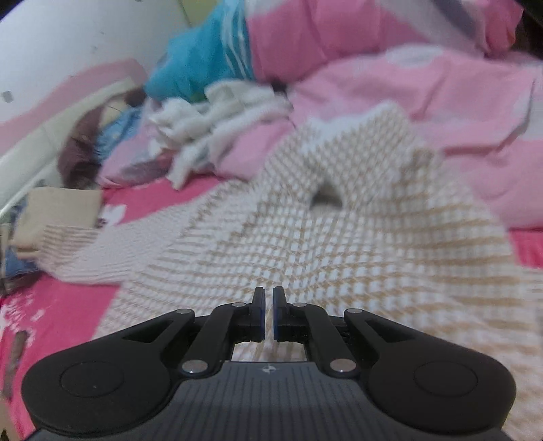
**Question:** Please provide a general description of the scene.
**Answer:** A rumpled beige cover is spread over a pink surface that appears to be a bed, with pink and patterned fabrics gathered behind it. Further items of cloth lie along the left side, and a black gripper occupies the foreground.

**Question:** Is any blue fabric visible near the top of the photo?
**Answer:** Yes, it is.

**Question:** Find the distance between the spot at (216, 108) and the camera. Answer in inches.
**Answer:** 18 inches

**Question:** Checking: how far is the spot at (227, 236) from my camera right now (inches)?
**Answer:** 12 inches

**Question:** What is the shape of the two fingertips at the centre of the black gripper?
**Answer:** Thin, straight and upright.

